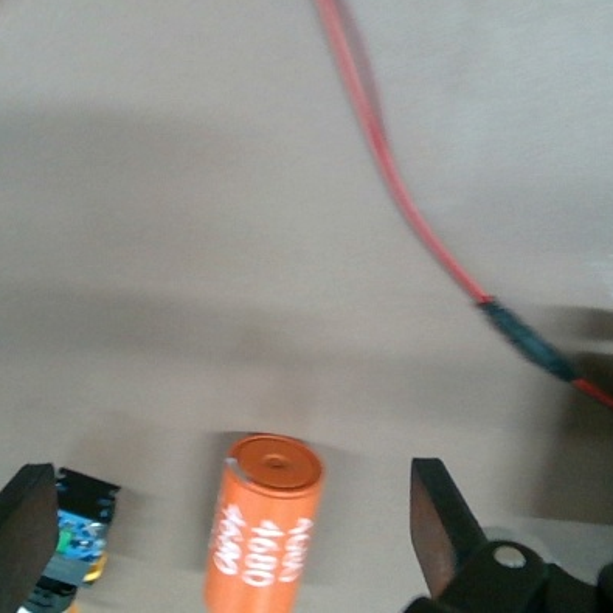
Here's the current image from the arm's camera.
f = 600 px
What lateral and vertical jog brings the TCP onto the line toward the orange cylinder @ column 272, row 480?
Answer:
Right by 0.9 cm / down by 5.0 cm.
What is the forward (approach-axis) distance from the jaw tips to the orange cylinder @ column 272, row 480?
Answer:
About 9.8 cm.
